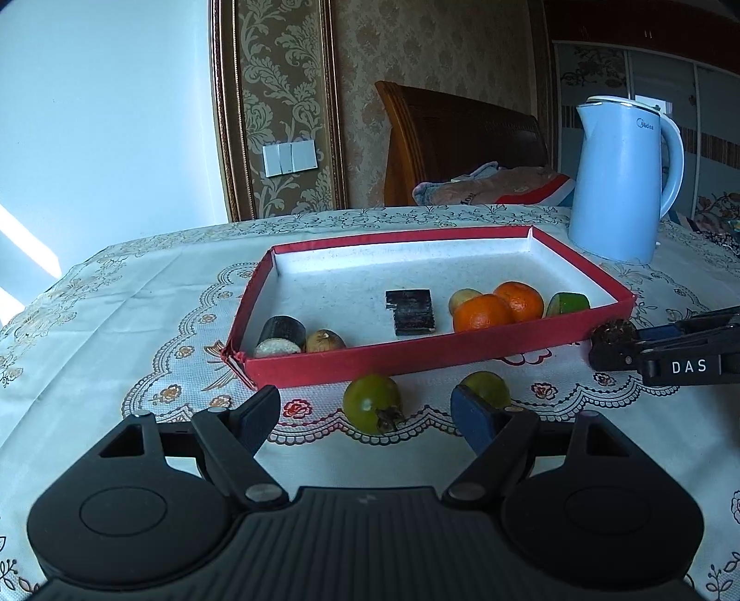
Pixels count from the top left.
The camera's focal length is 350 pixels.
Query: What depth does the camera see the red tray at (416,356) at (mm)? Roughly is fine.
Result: 211
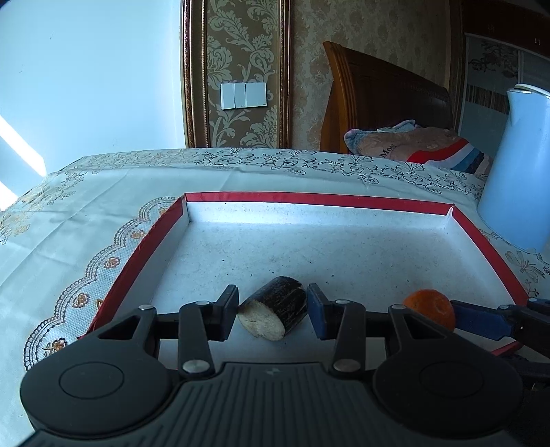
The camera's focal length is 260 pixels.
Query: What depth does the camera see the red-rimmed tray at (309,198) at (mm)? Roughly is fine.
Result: 259
